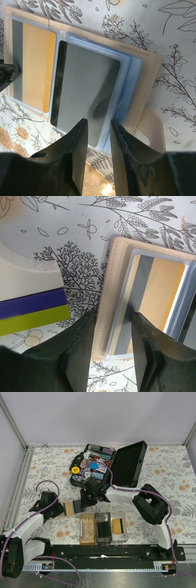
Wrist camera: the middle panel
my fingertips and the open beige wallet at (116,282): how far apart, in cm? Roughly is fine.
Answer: 3 cm
